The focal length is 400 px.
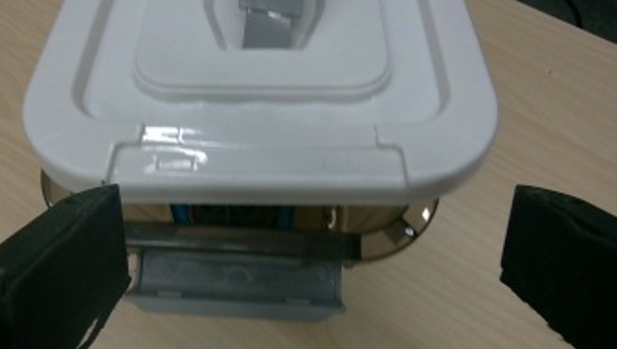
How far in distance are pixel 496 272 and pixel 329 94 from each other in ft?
0.642

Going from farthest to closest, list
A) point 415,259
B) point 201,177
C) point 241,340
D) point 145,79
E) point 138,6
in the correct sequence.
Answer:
point 415,259
point 241,340
point 138,6
point 145,79
point 201,177

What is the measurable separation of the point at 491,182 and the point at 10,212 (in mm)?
359

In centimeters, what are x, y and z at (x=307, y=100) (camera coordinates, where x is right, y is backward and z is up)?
(-0.1, -17.3, 3.2)

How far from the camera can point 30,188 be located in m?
0.284

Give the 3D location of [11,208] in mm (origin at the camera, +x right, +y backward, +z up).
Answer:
(-220, -277, -25)

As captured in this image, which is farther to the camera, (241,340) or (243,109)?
(241,340)

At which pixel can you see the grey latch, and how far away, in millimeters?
(234, 276), 177 millimeters

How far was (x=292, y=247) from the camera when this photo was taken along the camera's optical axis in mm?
165

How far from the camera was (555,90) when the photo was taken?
355 mm

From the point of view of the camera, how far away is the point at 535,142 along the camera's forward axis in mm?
330

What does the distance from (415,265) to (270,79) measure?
0.177 meters

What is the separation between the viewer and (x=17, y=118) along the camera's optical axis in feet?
1.000

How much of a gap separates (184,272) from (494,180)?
0.792 ft

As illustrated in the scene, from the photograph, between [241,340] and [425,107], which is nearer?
[425,107]

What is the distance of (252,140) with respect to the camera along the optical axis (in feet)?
0.520

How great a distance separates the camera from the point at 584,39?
15.03 inches

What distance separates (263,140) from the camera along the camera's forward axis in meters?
0.159
